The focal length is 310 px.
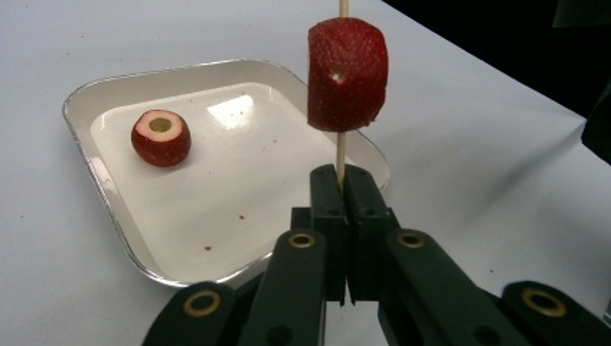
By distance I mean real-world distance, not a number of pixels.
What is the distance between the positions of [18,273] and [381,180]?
0.18 metres

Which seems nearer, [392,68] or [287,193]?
[287,193]

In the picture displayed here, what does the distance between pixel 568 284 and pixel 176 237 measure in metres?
0.23

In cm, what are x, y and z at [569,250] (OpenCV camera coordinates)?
(17.7, 5.2, 20.8)

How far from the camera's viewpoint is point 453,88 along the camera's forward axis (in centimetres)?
34.5

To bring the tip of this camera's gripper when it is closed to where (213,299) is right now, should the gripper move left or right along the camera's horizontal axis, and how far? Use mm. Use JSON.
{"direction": "left", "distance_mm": 27}

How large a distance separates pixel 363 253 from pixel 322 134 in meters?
0.16

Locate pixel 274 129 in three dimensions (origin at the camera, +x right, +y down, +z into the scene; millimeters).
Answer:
(-22, -31, 219)

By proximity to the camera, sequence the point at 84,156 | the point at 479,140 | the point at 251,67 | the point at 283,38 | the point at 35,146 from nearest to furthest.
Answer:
the point at 84,156 → the point at 35,146 → the point at 251,67 → the point at 479,140 → the point at 283,38

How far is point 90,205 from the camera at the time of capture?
0.495ft

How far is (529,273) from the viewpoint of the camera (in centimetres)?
18.7

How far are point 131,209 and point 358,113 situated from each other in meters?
0.13

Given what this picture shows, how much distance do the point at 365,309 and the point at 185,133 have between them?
0.13 m

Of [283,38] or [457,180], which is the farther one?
[283,38]

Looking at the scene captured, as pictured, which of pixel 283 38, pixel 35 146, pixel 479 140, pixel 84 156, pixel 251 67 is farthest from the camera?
pixel 283 38

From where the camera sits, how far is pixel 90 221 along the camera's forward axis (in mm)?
145

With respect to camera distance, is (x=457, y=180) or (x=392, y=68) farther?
(x=392, y=68)

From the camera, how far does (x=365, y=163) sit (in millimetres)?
208

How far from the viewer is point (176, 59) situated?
10.01 inches

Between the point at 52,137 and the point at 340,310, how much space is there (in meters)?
0.18

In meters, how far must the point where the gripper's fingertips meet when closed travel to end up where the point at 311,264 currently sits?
0.05

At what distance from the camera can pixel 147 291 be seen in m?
0.13

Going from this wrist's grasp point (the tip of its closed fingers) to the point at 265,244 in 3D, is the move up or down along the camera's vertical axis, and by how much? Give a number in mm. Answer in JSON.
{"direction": "down", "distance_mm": 28}

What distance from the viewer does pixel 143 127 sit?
163 mm

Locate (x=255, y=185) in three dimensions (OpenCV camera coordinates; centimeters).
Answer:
(-2.9, 0.7, 18.1)

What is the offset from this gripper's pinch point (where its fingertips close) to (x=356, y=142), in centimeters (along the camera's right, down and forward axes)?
(2.5, -2.9, 9.8)

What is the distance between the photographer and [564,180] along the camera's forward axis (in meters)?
0.27
